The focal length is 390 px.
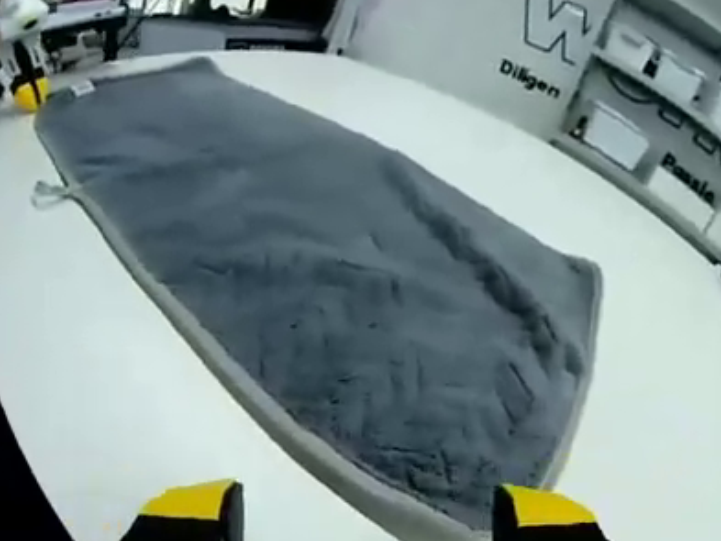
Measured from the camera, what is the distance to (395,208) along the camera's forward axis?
0.323m

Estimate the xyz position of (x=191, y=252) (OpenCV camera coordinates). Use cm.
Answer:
(-10.0, -1.3, 21.6)

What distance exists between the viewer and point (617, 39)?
1.521 metres

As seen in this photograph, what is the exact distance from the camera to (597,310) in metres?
0.282

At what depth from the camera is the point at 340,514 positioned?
0.126 metres

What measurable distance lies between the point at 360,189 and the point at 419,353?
17.9cm

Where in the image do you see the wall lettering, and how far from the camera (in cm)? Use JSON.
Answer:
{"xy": [560, 21], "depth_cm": 199.1}

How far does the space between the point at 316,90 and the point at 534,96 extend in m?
2.307

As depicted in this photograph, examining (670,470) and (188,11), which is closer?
(670,470)

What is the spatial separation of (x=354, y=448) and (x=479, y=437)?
6.1 cm

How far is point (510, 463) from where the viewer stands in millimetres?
154

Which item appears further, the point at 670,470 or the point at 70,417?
the point at 670,470

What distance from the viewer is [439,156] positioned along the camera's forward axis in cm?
50.3

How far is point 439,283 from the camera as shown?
253 millimetres

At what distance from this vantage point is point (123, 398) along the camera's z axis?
0.137 meters

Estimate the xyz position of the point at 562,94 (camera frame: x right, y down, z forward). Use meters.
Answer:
(1.367, -1.246, 2.214)

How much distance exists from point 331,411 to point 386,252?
0.439ft

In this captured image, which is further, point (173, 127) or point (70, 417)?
point (173, 127)
